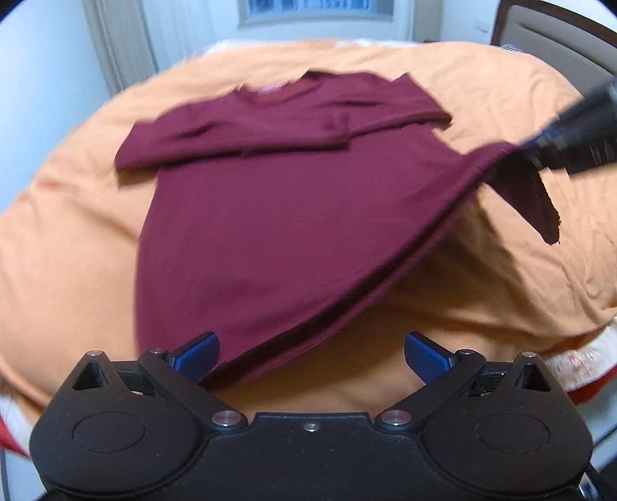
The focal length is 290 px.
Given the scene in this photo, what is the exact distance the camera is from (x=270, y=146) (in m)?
0.325

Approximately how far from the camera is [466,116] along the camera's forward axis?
1.441 feet

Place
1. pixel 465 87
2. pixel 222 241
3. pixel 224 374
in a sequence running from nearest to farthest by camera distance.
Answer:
pixel 224 374
pixel 222 241
pixel 465 87

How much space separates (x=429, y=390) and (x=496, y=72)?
0.925 m

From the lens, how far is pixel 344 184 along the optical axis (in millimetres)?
282

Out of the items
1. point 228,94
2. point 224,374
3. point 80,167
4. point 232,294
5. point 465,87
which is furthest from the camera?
point 465,87

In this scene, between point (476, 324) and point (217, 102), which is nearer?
point (476, 324)

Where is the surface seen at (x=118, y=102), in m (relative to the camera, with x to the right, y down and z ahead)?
(-0.459, -0.385, 0.487)

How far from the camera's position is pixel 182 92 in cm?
50.6

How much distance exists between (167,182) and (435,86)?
0.581m

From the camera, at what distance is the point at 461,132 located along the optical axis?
403 mm

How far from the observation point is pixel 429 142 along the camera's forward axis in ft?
1.141

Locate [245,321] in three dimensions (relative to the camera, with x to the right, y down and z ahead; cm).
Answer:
(-4.5, 3.7, 18.8)

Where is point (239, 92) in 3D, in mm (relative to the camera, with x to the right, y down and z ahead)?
(-137, -320, 457)

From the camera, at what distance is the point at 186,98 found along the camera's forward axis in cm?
49.8

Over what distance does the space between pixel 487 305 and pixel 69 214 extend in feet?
1.630

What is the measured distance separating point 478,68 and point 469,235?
2.426 feet

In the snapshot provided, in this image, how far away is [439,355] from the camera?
10.4cm

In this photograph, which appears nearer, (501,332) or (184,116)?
(501,332)

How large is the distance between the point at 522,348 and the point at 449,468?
22.4 cm

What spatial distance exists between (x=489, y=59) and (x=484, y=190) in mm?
723

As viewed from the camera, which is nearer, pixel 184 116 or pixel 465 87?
pixel 184 116

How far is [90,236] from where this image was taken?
26.7 cm
